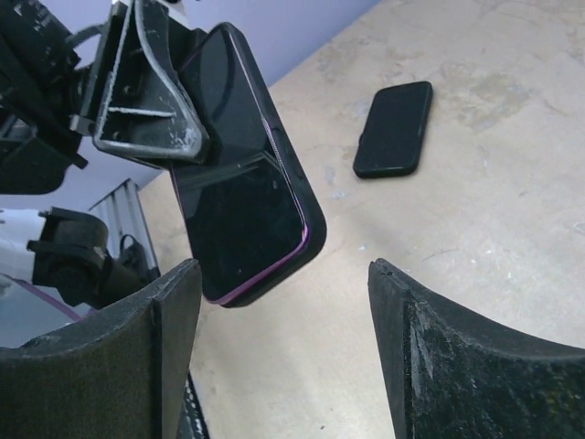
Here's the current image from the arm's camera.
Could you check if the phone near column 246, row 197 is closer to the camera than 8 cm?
Nope
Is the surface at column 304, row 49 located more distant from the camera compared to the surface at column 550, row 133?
Yep
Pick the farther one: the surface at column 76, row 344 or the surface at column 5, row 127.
The surface at column 5, row 127
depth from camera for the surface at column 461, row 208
38.5 cm
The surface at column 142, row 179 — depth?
73.6 cm
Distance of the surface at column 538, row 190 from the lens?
36.0 cm
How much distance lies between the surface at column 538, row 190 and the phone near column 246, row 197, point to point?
30.1 cm
